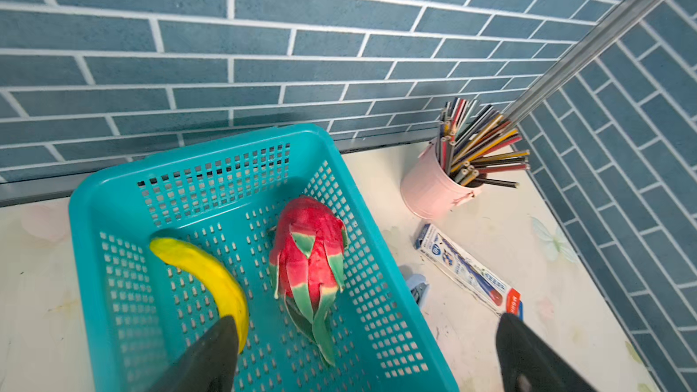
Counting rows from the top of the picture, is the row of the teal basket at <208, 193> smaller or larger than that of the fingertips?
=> smaller
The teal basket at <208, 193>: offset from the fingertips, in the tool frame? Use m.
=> left 0.188 m, then down 0.115 m, then forward 0.250 m
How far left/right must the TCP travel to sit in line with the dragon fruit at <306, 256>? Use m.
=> left 0.058 m
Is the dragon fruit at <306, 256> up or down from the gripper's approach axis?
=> down
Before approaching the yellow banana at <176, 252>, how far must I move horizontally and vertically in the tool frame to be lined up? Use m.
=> left 0.209 m, then down 0.154 m
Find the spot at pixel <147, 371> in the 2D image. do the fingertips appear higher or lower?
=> higher
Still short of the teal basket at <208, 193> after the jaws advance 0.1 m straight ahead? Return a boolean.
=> true
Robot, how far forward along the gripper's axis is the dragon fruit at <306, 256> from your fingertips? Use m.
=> 0.173 m
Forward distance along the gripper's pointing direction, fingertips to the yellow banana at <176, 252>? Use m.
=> 0.197 m
